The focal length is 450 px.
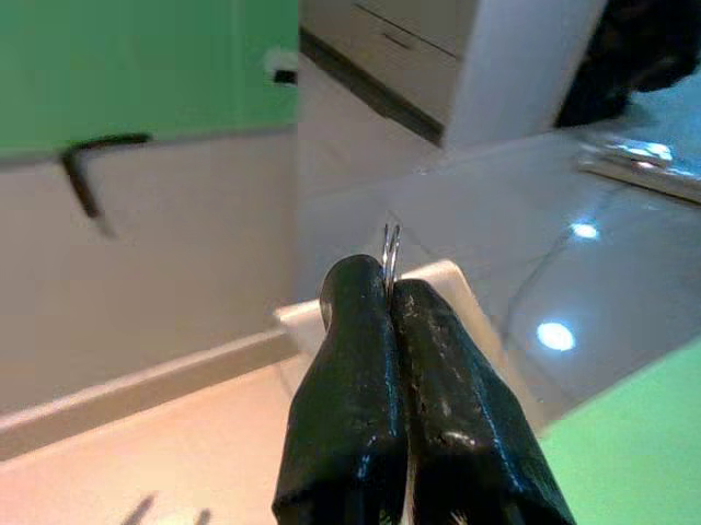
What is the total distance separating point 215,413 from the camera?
33.41 inches

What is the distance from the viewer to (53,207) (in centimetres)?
52.8

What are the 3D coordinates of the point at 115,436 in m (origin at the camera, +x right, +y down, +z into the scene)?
(-0.425, 0.321, 0.807)

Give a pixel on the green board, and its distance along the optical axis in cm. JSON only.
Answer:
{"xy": [142, 65], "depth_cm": 47.0}

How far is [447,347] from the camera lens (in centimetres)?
6.7

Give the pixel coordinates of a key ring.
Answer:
[390, 258]

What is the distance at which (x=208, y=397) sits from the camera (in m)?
0.87

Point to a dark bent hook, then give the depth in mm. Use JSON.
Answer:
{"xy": [80, 184], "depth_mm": 523}

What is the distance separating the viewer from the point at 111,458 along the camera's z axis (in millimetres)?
784

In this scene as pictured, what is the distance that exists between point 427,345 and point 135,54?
511mm

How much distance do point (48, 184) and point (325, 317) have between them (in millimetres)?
554

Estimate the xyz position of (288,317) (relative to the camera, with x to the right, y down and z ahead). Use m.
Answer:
(-0.014, 0.014, 0.105)

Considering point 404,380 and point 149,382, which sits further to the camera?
point 149,382

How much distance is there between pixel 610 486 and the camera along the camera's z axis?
0.27 m

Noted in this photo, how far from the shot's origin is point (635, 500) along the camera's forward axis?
26.9cm

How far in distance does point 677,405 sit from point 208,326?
26.97 inches

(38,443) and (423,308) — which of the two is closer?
(423,308)

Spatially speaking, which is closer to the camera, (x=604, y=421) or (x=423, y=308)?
(x=423, y=308)

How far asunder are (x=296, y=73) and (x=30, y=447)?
0.78 metres

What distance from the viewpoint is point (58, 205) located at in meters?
0.53
